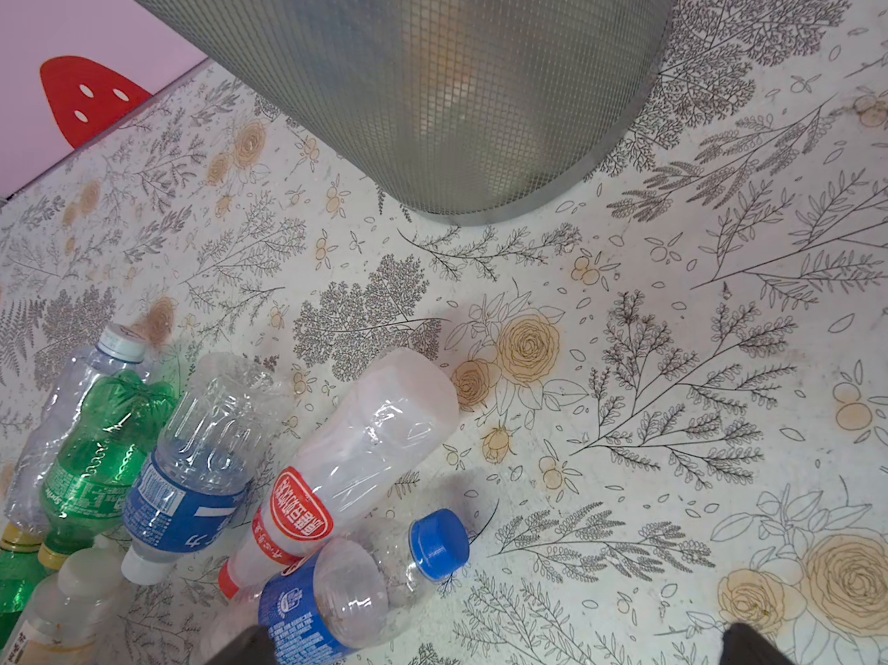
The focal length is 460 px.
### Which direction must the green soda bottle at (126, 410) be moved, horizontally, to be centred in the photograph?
right

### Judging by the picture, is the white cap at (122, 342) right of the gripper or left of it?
left

